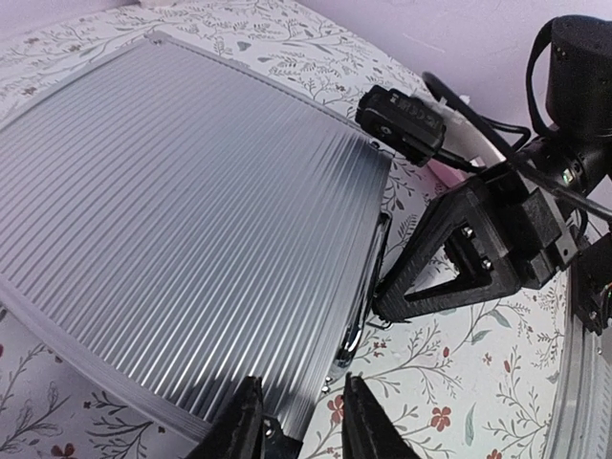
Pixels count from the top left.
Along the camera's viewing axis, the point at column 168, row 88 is 6.7 inches out.
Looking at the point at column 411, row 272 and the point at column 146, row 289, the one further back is the point at column 411, row 272.
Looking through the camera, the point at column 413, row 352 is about 7.7 inches away.
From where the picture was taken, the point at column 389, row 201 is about 10.8 inches away.
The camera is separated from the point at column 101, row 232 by 4.3 inches.
